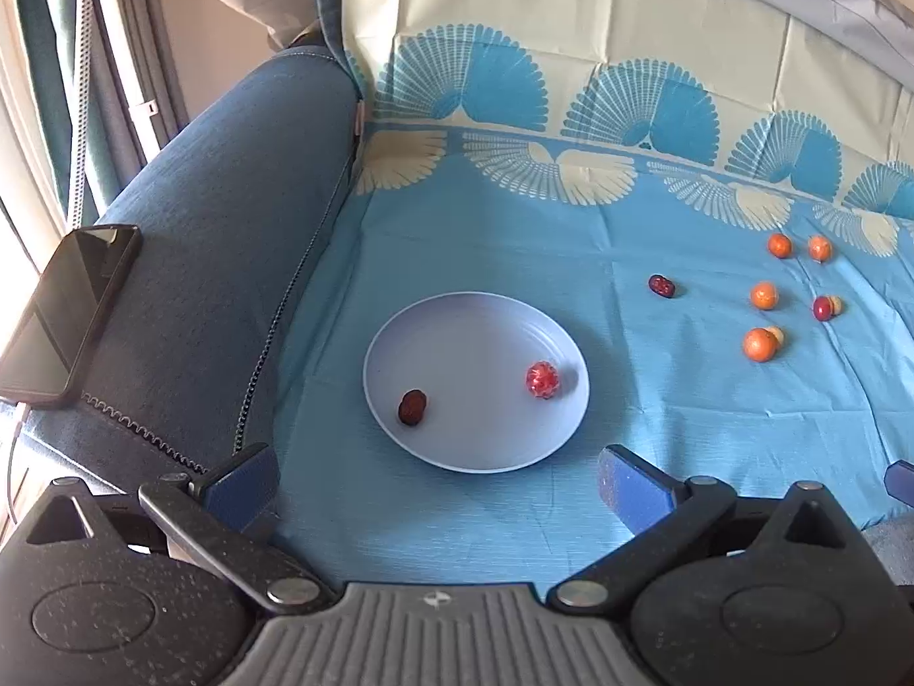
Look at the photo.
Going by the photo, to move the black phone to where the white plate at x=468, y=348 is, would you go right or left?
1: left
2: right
2
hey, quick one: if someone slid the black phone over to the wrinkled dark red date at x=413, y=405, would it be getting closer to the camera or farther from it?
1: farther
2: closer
1
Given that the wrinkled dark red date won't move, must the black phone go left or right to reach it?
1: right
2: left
1
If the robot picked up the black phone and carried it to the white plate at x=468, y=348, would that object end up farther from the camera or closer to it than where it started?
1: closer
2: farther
2
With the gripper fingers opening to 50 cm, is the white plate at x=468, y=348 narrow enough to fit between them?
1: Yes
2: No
1
